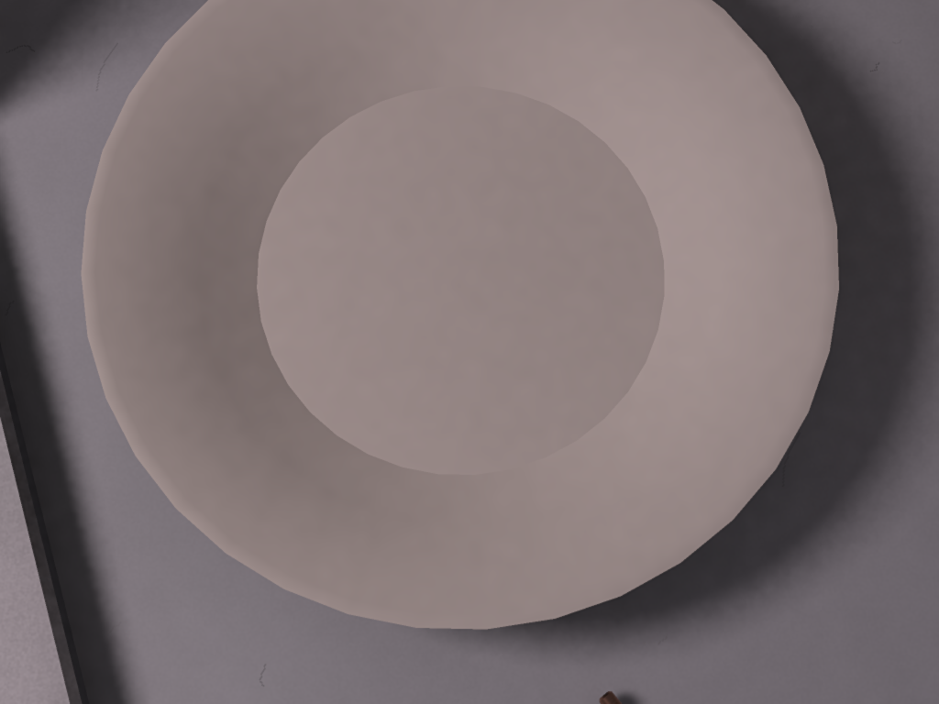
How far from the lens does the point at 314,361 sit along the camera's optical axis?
1.302 feet

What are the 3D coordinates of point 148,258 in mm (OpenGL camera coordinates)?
(-69, 20, -391)

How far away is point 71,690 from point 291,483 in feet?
0.201

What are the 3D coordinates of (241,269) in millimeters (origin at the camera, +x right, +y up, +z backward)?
(-50, 18, -401)

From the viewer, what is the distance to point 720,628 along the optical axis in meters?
0.386

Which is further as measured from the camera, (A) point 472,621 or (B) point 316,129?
(B) point 316,129

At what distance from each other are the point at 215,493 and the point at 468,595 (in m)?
0.056

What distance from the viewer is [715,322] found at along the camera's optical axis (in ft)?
1.289

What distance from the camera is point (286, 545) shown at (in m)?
0.371

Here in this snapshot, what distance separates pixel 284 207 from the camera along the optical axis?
406 millimetres

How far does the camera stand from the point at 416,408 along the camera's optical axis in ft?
1.293

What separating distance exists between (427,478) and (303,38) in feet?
0.338

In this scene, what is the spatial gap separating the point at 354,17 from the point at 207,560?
4.93 inches

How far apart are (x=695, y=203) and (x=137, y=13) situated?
0.137 meters

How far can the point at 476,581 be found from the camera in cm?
37.1

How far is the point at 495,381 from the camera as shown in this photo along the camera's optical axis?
396 mm

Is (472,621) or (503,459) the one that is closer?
(472,621)

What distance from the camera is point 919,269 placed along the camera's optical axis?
40.6 centimetres

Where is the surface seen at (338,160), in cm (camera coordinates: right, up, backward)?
(-2.9, 4.3, -40.9)

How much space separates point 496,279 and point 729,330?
52mm

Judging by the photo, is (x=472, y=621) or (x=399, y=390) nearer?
(x=472, y=621)
